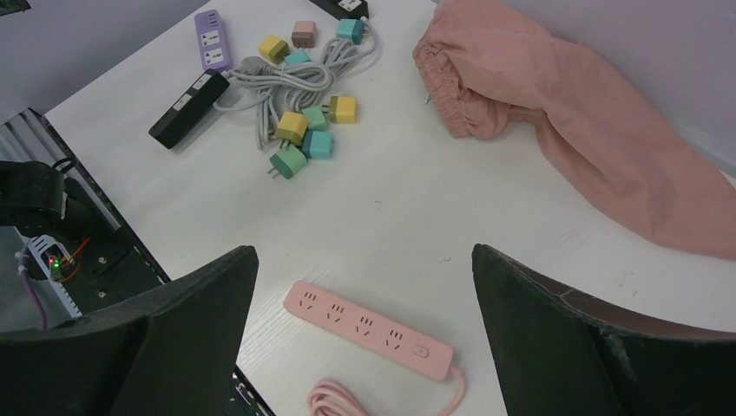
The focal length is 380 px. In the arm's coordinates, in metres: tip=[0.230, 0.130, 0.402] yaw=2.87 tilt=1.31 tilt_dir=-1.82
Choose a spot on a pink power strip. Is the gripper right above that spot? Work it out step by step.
Pink power strip: pixel (391, 340)
Going straight down, the gripper lands at: (386, 338)
Error right in the image ≈ 0.007 m
Error up in the image ≈ -0.002 m
Image right, in the arm's axes = (cos(yaw), sin(yaw)) = (cos(2.87), sin(2.87)) = (-0.963, 0.268)
Image up, in the arm's axes = (-sin(yaw), cos(yaw)) = (-0.268, -0.963)
Move = error right * image right + error up * image up = 0.007 * (-0.963, 0.268) + (-0.002) * (-0.268, -0.963) = (-0.006, 0.004) m
Target = tip + move = (0.230, 0.130) + (-0.006, 0.004) = (0.224, 0.134) m
Distance to move = sqrt((-0.006)^2 + 0.004^2) = 0.007 m
Lined up (within 0.02 m)? 0.007 < 0.02, so yes
